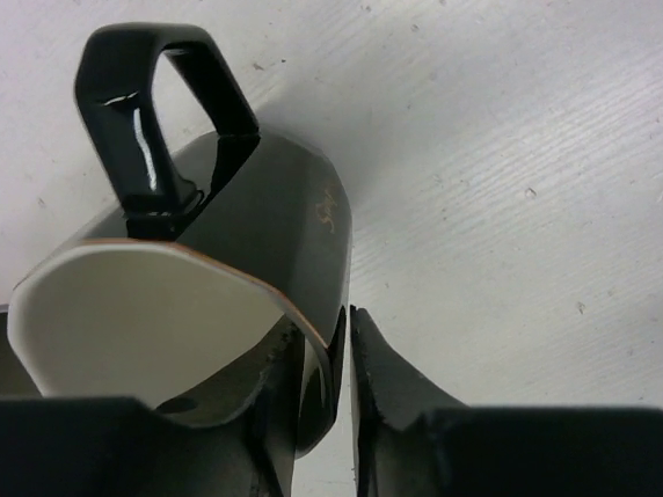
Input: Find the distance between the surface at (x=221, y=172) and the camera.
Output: 12.5 cm.
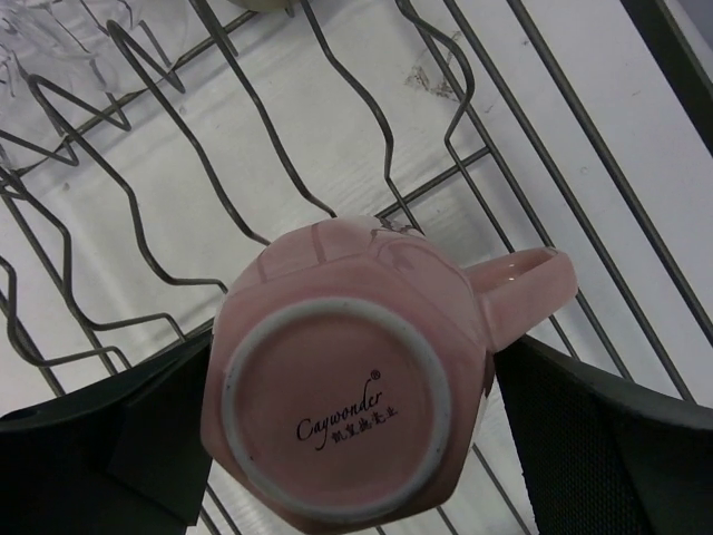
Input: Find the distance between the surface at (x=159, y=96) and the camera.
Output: 22.1 cm.
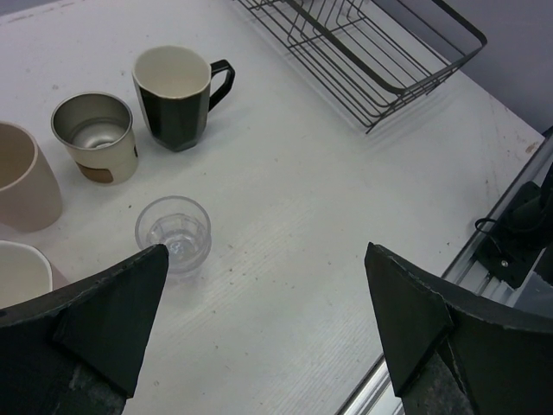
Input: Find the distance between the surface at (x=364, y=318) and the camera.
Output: 40.3 cm.
